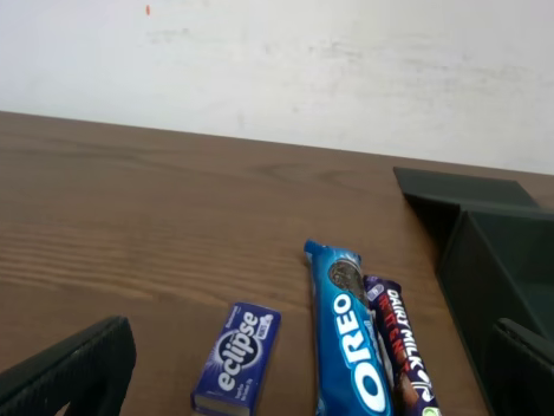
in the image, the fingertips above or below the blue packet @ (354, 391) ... above
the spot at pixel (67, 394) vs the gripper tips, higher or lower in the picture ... lower
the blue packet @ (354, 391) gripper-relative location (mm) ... right 29 / down 128 / forward 84
